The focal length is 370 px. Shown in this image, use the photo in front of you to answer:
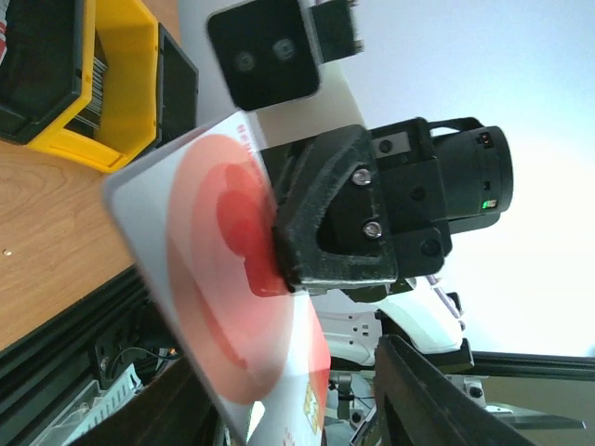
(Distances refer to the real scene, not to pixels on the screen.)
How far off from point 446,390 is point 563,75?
2.577 feet

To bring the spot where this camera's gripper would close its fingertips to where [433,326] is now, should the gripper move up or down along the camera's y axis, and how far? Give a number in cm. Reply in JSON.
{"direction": "down", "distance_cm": 7.5}

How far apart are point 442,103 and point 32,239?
667 mm

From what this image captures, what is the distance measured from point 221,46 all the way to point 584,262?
2.800 feet

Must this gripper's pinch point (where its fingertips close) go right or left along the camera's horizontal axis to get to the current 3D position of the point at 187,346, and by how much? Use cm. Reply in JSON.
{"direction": "left", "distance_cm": 1.7}

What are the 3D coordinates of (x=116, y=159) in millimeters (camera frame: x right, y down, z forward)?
(-197, -72, 400)

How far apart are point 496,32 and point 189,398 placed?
771 millimetres

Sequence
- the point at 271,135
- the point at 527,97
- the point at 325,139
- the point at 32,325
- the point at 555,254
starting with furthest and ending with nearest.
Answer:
the point at 555,254 > the point at 527,97 > the point at 32,325 > the point at 271,135 > the point at 325,139

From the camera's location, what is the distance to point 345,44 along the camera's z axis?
15.0cm

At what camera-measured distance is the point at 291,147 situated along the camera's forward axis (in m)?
0.149

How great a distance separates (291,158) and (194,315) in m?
0.093

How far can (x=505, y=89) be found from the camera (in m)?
0.655

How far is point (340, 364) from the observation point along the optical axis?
48.1 centimetres

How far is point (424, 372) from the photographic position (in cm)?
7.1

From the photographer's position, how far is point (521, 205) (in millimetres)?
708

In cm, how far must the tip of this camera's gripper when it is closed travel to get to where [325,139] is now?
8.0

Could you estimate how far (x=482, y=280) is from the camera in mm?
760

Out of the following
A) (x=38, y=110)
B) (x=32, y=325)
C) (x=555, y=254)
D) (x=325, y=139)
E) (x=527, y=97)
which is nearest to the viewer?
(x=325, y=139)

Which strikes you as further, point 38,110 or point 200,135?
point 38,110

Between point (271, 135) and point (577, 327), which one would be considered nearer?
point (271, 135)

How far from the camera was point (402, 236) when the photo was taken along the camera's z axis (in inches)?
6.09

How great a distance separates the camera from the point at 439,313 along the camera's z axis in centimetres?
38.0

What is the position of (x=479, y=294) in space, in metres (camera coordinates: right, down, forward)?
(0.393, 0.149, 0.768)

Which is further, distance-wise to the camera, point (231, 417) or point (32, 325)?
point (32, 325)

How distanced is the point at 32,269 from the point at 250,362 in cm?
35.9

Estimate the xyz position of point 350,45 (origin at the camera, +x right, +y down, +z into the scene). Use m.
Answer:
(0.023, -0.074, 0.150)

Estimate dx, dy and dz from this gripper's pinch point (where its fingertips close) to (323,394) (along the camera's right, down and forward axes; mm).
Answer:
(7, 17, 14)
